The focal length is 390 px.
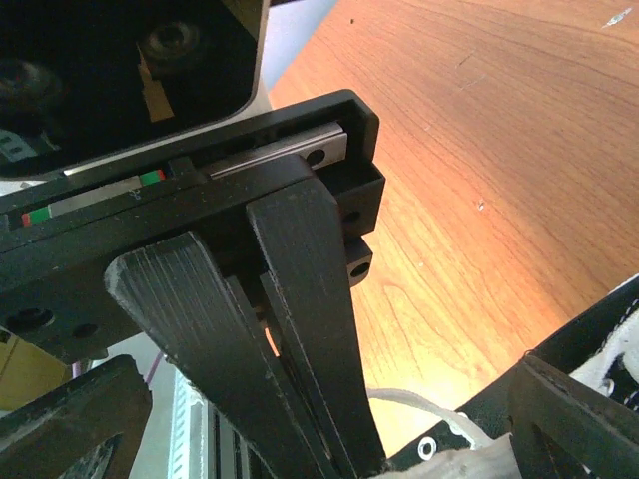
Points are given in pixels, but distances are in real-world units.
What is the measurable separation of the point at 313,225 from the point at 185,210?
0.085 ft

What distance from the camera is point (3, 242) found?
0.240 feet

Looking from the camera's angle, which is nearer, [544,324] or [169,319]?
[169,319]

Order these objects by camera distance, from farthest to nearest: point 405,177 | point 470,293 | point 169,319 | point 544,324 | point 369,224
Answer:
point 405,177, point 470,293, point 544,324, point 369,224, point 169,319

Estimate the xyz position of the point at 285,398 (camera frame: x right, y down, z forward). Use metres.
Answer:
(-0.006, 0.030, 0.072)

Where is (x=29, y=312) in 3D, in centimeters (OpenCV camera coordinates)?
(-5.8, 1.5, 7.7)

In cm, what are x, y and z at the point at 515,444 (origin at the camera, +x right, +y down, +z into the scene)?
(4.4, 4.6, 8.7)

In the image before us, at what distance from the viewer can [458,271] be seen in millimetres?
223

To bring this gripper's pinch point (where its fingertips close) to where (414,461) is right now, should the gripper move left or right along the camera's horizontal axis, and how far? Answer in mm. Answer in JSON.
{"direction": "right", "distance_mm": 38}

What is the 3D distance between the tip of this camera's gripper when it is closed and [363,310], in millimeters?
175

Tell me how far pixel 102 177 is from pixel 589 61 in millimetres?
249

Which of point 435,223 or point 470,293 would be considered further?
point 435,223

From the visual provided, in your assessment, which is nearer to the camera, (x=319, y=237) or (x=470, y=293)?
(x=319, y=237)

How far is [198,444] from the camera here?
357mm

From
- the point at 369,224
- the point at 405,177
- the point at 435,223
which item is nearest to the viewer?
the point at 369,224

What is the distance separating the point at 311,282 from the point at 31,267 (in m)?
0.052

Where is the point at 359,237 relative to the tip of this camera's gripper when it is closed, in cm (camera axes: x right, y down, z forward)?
(1.3, -3.4, 3.9)

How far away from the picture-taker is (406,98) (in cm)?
33.0

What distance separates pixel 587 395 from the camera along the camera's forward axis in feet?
0.227

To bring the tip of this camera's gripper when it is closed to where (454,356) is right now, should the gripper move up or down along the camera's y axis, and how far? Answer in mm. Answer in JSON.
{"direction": "down", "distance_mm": 28}

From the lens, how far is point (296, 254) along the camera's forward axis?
79 millimetres

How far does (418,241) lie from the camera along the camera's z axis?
0.255 meters

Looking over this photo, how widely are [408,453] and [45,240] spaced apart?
0.157m

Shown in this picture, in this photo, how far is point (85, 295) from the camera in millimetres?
80

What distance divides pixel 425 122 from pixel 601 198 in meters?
0.147

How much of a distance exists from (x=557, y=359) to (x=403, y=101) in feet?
0.822

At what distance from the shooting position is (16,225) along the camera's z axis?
0.078 metres
